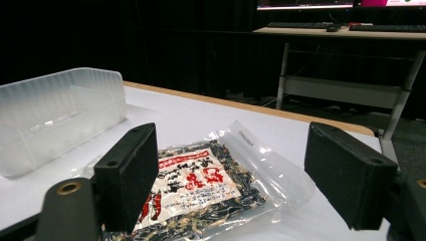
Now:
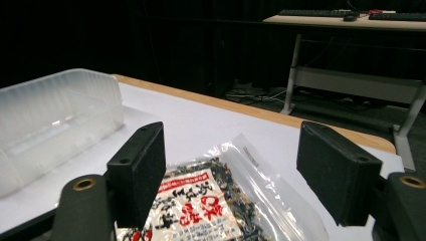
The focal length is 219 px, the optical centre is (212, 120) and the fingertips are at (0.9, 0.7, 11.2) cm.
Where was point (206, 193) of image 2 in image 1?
[207, 165]
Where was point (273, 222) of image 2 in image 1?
[268, 185]
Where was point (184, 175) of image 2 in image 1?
[186, 153]
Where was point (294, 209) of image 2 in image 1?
[286, 174]
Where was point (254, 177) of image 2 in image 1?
[250, 153]
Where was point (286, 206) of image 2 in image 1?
[279, 173]
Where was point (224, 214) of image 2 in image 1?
[224, 180]
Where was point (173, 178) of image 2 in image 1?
[176, 155]
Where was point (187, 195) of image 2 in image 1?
[190, 167]
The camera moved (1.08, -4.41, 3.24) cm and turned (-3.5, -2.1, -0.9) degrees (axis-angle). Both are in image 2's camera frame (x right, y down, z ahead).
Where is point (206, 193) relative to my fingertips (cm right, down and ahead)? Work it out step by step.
In image 1: (207, 165)
Lens distortion: small
Corrected for the turn = (207, 165) rotated by (3.5, 2.1, 0.9) degrees = (214, 151)
Parallax in y = 151 - 193 = -42 px
Pixels from centre = 151 - 120 = 31 px
Depth = (focal length × move down - pixels from centre × move ahead) / parallax = (219 × (-4.41) - 31 × 3.24) / (-42) = (-965.79 - 100.44) / (-42) = -1066.23 / (-42) = 25.4 cm
Right of the camera = (x - centre x) × depth / focal length = (206 - 212) × 25.4 / 219 = -0.7 cm
Down from the camera = (y - centre y) × depth / focal length = (193 - 120) × 25.4 / 219 = 8.5 cm
Offset = (right, down, depth) - fingertips = (-0.7, 8.5, 25.4) - (0.9, 0.7, 11.2) = (-1.6, 7.8, 14.2) cm
Between the fingers? no
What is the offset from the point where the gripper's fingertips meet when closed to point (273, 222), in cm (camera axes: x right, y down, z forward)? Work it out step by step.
In image 1: (268, 185)
Lens distortion: small
Corrected for the turn = (268, 185) rotated by (3.5, 2.1, 0.9) degrees = (275, 172)
Parallax in y = 172 - 222 = -50 px
Pixels from centre = 172 - 120 = 52 px
Depth = (focal length × move down - pixels from centre × move ahead) / parallax = (219 × (-4.41) - 52 × 3.24) / (-50) = (-965.79 - 168.48) / (-50) = -1134.27 / (-50) = 22.7 cm
Right of the camera ≈ 6.3 cm
Down from the camera ≈ 10.7 cm
Offset = (right, down, depth) - fingertips = (6.3, 10.7, 22.7) - (0.9, 0.7, 11.2) = (5.4, 10.0, 11.5) cm
Between the fingers? no
